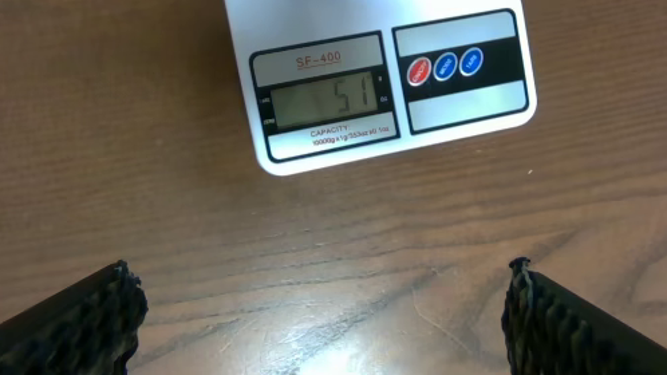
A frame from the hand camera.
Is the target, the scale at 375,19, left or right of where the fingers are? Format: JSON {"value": "right"}
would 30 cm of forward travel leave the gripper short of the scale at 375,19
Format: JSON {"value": false}
